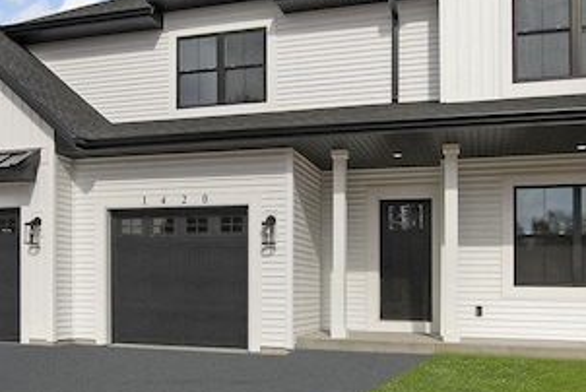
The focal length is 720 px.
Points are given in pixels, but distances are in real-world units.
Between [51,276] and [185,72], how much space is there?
4.75 metres

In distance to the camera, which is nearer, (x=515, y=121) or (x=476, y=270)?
(x=515, y=121)

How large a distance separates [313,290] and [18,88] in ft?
21.4

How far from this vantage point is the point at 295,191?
40.2 feet

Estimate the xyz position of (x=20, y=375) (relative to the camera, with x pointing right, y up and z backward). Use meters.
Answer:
(-3.71, -2.44, -9.47)

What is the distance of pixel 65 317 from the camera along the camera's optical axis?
12.8m

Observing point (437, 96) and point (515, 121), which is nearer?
point (515, 121)

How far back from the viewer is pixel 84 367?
33.2 ft

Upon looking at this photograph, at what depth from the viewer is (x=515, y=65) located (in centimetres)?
1206

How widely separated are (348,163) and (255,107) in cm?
206

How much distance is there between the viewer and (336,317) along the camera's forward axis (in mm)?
12260

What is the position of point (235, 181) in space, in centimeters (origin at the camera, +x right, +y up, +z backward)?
(-99, 25, -1229)

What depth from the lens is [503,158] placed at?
41.9 feet

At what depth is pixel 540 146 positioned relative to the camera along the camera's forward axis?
39.5 feet

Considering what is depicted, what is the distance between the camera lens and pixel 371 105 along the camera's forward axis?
42.6 feet

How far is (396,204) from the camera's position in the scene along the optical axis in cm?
1366

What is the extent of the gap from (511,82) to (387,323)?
4.82 metres

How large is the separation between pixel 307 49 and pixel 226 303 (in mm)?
4986

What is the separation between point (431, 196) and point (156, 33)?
6.31 metres

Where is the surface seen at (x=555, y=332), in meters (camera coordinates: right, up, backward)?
(4.37, -2.29, -12.25)

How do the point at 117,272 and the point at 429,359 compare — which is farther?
the point at 117,272
